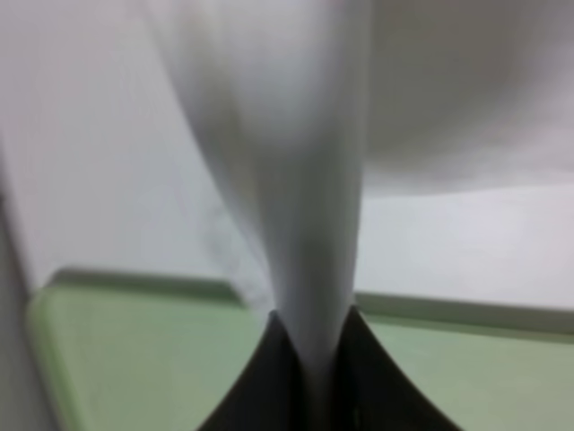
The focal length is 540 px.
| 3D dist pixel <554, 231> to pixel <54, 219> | 0.256 m |
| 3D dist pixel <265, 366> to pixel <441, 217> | 0.121 m |
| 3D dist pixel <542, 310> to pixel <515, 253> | 0.021 m |
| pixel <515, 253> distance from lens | 0.188 m |
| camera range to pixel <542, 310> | 0.188 m |
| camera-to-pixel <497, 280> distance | 0.194 m |
